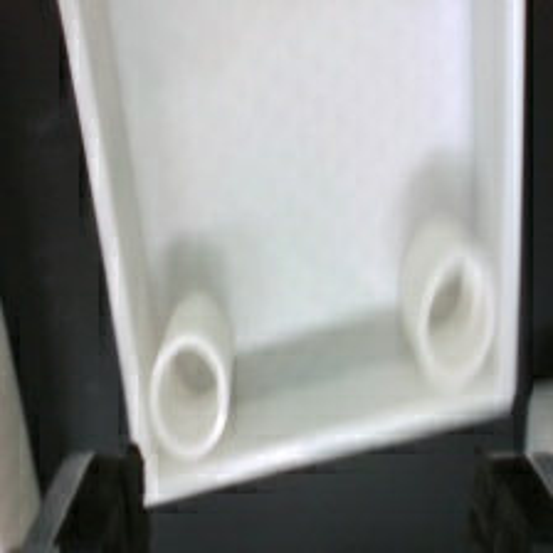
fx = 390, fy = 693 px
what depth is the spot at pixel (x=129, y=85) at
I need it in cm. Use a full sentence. The distance between the lens and the spot at pixel (x=129, y=85) is 16.7 cm.
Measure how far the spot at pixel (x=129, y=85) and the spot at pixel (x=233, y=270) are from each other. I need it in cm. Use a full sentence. Measured in 3D, the distance from the spot at pixel (x=129, y=85) to the spot at pixel (x=233, y=270) is 6.3 cm.
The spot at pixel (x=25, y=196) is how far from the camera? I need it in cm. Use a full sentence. The spot at pixel (x=25, y=196) has a depth from the camera of 17.4 cm.
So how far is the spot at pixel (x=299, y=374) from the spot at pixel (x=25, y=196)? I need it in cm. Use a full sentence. distance from the spot at pixel (x=299, y=374) to the spot at pixel (x=25, y=196) is roughly 13.3 cm
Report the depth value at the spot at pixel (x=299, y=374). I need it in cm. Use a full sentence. Seen from the camera, the spot at pixel (x=299, y=374) lies at a depth of 19.4 cm.
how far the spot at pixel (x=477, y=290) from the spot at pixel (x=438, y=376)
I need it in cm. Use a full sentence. Taking depth into account, the spot at pixel (x=477, y=290) and the spot at pixel (x=438, y=376) are 2.8 cm apart.
